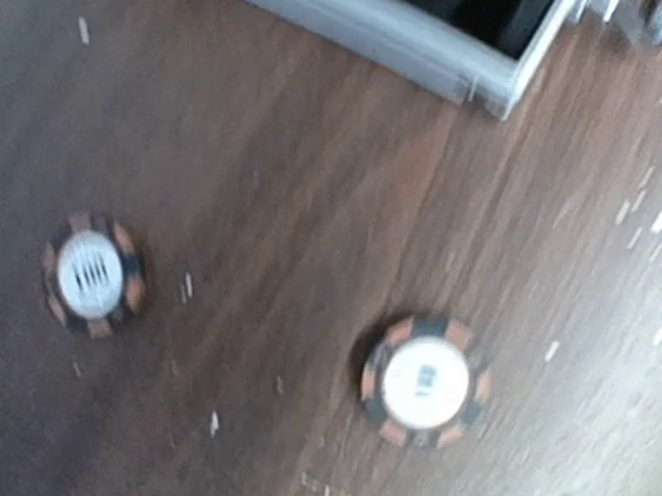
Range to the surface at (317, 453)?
About 18.2 cm.
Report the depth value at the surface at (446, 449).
About 17.8 cm.
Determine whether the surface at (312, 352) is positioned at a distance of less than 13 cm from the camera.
No.
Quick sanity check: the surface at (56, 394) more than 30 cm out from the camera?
No.
